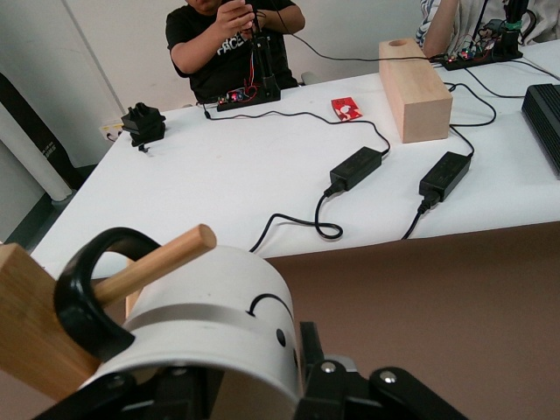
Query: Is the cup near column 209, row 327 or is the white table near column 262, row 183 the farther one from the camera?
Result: My answer is the white table.
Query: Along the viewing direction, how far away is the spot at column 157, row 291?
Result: The camera is 14.4 cm from the spot at column 157, row 291.
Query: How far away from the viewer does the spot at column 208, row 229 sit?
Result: Its depth is about 11.4 cm.
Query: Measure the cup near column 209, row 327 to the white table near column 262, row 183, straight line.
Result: Somewhere around 60.1 cm.
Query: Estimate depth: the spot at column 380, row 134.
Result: It's roughly 77.1 cm from the lens.
